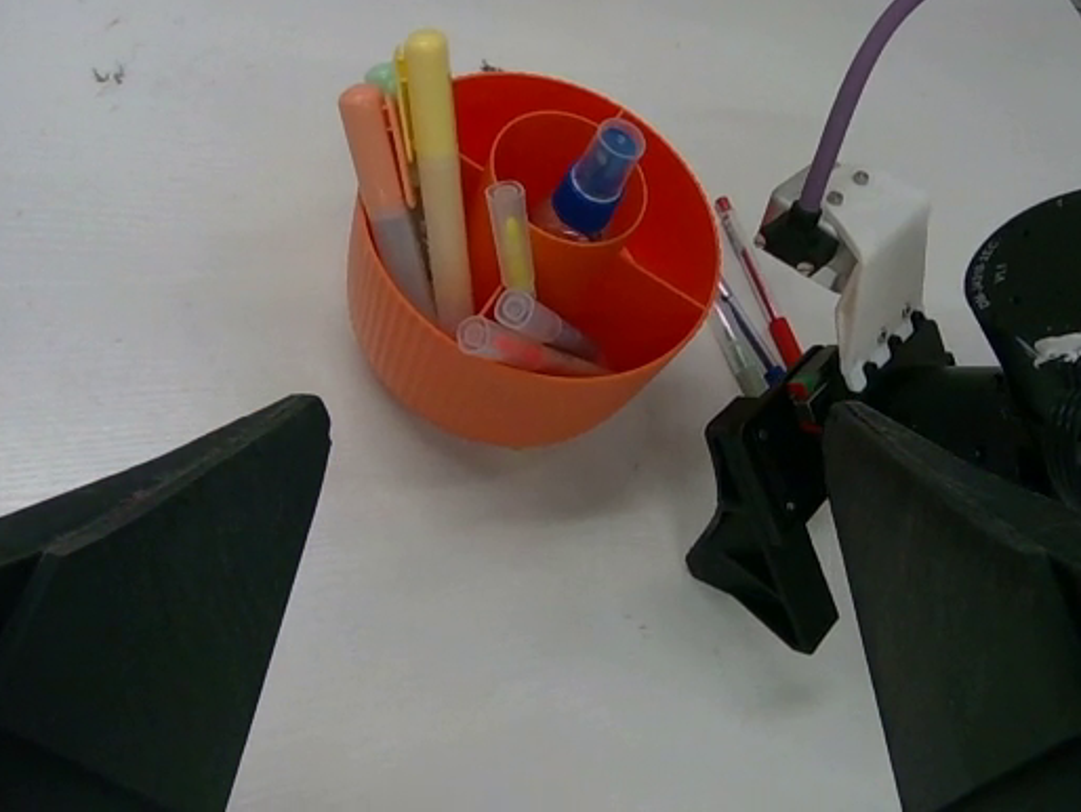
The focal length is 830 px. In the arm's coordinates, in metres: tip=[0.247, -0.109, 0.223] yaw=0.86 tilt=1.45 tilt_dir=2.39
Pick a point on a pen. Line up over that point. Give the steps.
Pen: at (425, 85)
Spot straight below the gripper: (396, 633)
Error right in the image ≈ -0.032 m, after correcting for the viewing angle (in raw pixels, the point is right of the landing spot)
Error up in the image ≈ 0.146 m
Image right, in the arm's axes = (cos(yaw), sin(yaw)) = (cos(0.86), sin(0.86)) = (0.652, 0.758)
Image up, in the arm's axes = (-sin(yaw), cos(yaw)) = (-0.758, 0.652)
Move = error right * image right + error up * image up = -0.032 * (0.652, 0.758) + 0.146 * (-0.758, 0.652) = (-0.132, 0.071) m
New position = tip + move = (0.247, -0.109) + (-0.132, 0.071) = (0.115, -0.038) m
Distance to move = sqrt((-0.132)^2 + 0.071^2) = 0.150 m
Lined up already (within 0.02 m)? 0.150 >= 0.02, so no
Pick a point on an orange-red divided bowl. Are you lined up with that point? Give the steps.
Orange-red divided bowl: at (636, 287)
Spot straight below the gripper: (396, 633)
Error right in the image ≈ 0.064 m
Error up in the image ≈ 0.120 m
Image right, in the arm's axes = (cos(yaw), sin(yaw)) = (cos(0.86), sin(0.86)) = (0.652, 0.758)
Image up, in the arm's axes = (-sin(yaw), cos(yaw)) = (-0.758, 0.652)
Move = error right * image right + error up * image up = 0.064 * (0.652, 0.758) + 0.120 * (-0.758, 0.652) = (-0.049, 0.127) m
New position = tip + move = (0.247, -0.109) + (-0.049, 0.127) = (0.198, 0.018) m
Distance to move = sqrt((-0.049)^2 + 0.127^2) = 0.136 m
Lined up (within 0.02 m)? 0.136 >= 0.02, so no
